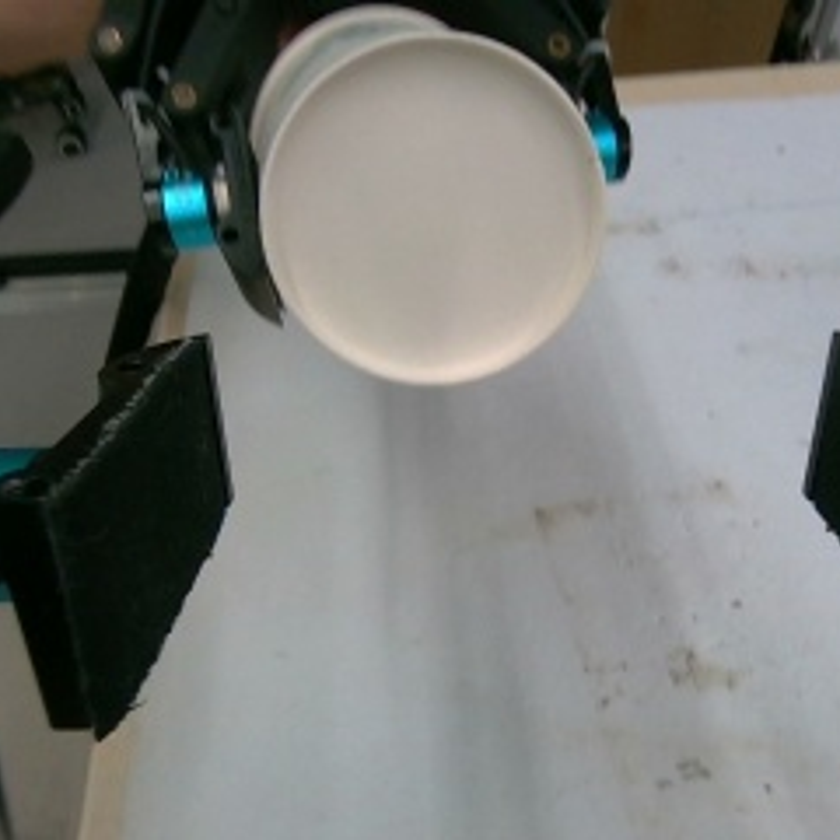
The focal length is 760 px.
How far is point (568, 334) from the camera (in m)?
0.352
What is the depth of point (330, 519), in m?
0.282
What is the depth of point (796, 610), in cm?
25.4
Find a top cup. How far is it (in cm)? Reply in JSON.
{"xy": [425, 148], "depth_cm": 11.9}
